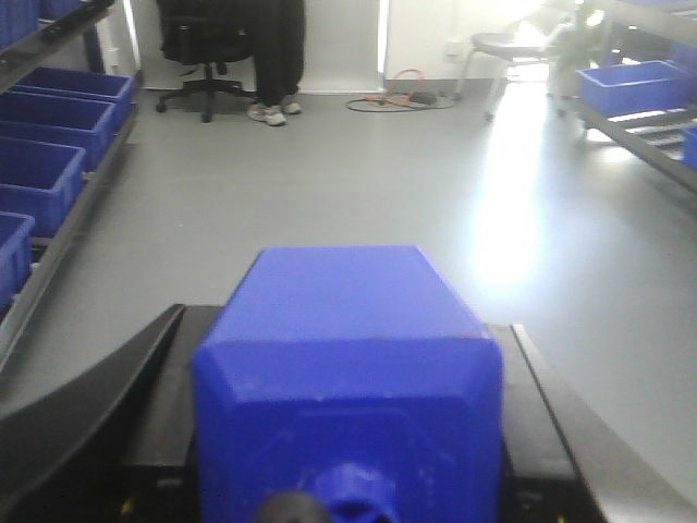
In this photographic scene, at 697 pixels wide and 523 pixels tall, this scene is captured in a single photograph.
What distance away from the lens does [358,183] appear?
2.505 m

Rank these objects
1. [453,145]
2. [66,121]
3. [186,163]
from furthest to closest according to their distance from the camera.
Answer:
[453,145]
[186,163]
[66,121]

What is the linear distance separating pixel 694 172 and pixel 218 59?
2.459 metres

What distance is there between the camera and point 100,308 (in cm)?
169.3

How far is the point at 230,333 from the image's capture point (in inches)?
3.13

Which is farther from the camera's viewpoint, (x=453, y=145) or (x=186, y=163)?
(x=453, y=145)

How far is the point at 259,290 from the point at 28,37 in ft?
6.165

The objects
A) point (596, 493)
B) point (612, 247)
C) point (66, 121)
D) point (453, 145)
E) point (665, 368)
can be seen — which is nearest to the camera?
point (596, 493)

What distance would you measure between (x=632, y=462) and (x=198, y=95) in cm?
376.5

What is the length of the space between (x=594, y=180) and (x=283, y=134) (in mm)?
1618

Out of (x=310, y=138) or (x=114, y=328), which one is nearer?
(x=114, y=328)

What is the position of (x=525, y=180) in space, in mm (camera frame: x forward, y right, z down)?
(2544, 893, -270)

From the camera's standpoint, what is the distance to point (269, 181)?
2.508 metres

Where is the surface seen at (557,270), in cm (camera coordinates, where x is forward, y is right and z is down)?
(191.5, 78.3, 11.8)

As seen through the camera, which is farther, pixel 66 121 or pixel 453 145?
pixel 453 145

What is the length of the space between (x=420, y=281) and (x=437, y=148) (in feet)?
9.410

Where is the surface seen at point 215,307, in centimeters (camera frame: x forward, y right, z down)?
(11.4, -2.6, 1.5)

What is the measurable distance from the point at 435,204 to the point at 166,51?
6.142 feet

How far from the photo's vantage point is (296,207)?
90.29 inches

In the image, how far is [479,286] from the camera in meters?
1.834

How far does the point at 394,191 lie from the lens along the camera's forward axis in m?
2.442

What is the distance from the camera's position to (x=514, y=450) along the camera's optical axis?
0.077 metres

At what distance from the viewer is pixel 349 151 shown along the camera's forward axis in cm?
283.7
